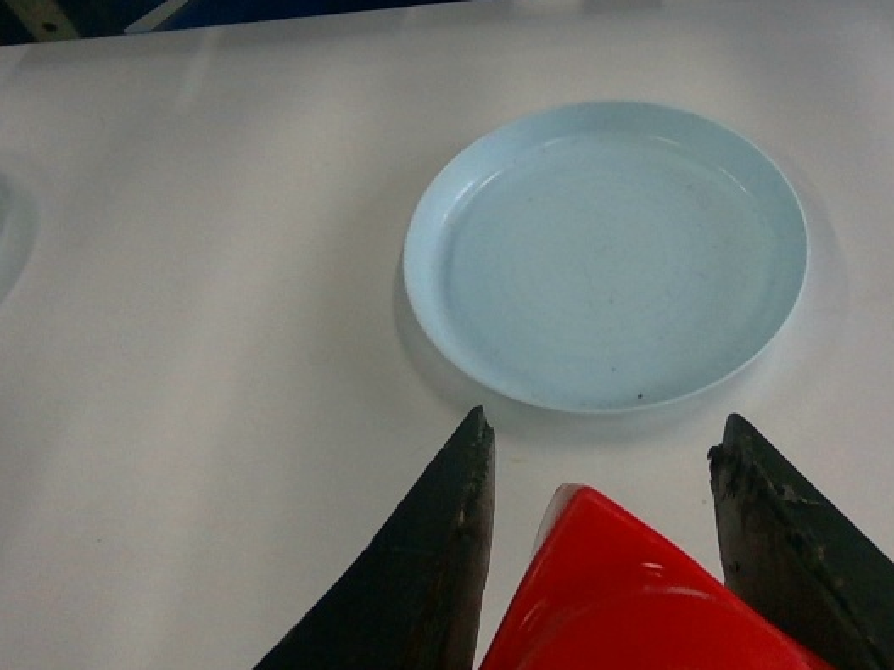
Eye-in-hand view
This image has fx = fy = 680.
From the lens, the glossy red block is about 0.066m away.
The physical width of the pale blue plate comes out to 0.186m.
